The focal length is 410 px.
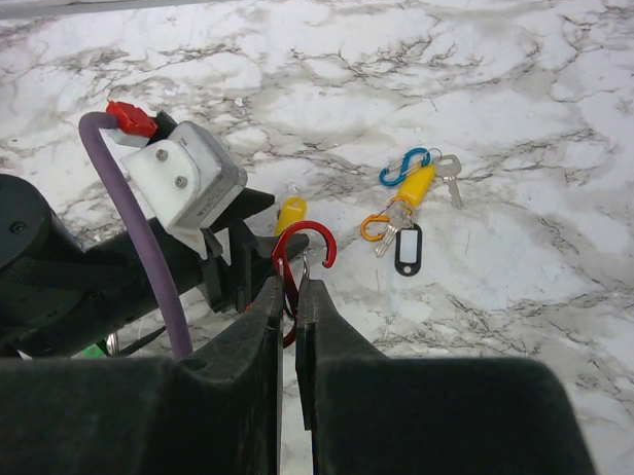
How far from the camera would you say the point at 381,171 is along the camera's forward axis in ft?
1.24

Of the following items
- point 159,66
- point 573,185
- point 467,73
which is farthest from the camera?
point 159,66

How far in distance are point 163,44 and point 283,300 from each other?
0.47 m

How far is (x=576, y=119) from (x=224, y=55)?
368 mm

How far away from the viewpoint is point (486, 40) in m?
0.41

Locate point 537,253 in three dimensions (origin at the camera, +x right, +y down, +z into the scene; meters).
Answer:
(0.183, 0.013, 0.336)

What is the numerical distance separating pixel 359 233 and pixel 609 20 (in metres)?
0.32

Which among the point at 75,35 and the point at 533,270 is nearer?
the point at 533,270

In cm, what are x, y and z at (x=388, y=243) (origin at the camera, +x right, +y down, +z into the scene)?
(6.3, 0.5, 35.7)

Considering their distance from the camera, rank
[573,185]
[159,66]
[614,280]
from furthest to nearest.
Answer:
[159,66]
[573,185]
[614,280]

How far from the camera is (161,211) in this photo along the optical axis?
198mm

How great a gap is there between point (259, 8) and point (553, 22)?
0.32 meters

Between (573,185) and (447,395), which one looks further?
(573,185)

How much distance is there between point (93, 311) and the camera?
0.24 m

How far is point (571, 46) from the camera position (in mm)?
388

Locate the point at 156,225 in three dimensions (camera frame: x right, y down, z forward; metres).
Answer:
(-0.102, -0.008, 0.258)

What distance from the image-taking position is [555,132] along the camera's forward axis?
1.199ft

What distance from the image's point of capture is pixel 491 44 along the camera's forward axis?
40.4cm

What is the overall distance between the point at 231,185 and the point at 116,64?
389 mm

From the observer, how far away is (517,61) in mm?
394

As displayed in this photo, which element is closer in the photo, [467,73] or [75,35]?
[467,73]

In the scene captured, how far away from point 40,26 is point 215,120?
316 mm

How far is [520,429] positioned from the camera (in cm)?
3.1
